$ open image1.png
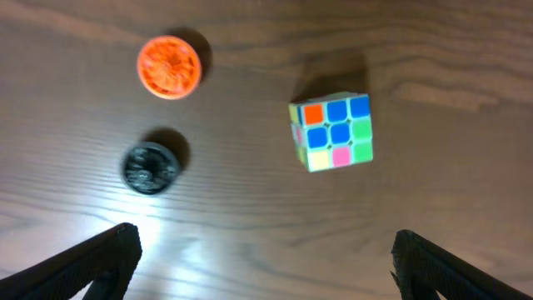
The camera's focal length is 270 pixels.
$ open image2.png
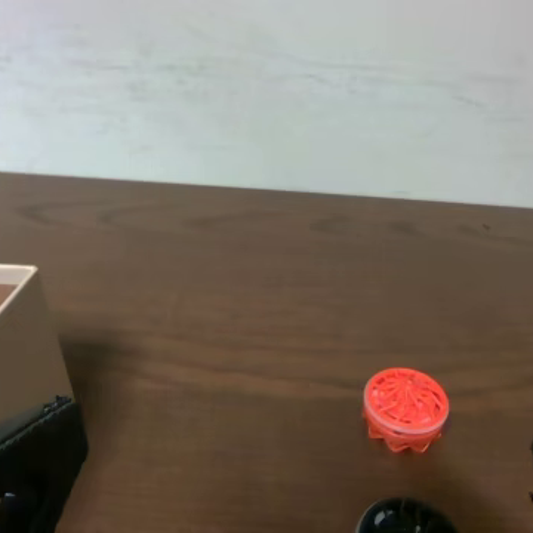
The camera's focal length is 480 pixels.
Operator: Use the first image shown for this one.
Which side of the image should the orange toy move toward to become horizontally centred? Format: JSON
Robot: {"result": "right"}
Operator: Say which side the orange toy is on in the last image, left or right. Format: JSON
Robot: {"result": "right"}
